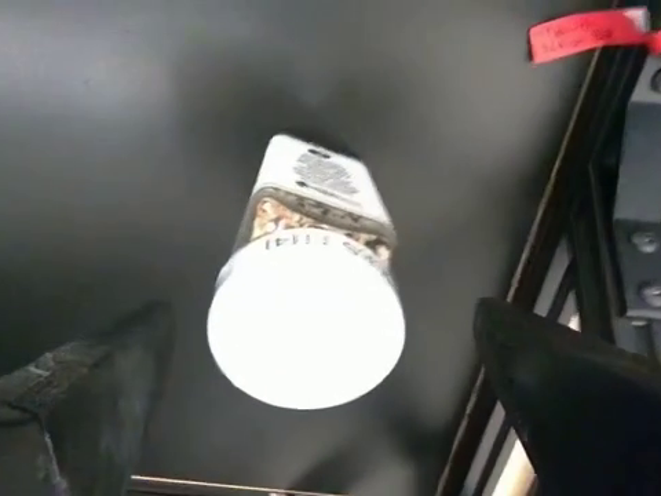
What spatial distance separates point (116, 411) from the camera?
0.245 ft

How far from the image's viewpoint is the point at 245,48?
174 mm

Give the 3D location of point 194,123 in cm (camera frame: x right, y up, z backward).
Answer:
(-5.9, 5.4, -18.8)

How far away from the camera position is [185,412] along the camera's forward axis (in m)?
0.272

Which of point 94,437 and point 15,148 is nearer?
point 94,437

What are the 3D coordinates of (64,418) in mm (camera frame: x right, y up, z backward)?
(-38, -24, -60)

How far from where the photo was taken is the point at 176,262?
220 millimetres

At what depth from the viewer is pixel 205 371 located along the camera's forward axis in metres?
0.256

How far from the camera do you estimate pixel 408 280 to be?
0.225 meters

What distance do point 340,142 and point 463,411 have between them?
6.86 inches

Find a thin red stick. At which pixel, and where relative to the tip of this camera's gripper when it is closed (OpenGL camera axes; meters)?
[590, 33], offset (0.094, 0.096, -0.060)

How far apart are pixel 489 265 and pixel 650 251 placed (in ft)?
0.225

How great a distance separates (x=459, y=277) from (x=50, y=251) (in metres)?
0.206

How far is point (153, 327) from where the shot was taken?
8.9 cm

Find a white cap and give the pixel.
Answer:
[306,327]

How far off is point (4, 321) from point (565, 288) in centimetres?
29.3

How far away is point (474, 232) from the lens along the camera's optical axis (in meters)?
0.213

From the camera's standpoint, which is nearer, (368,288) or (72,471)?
(72,471)
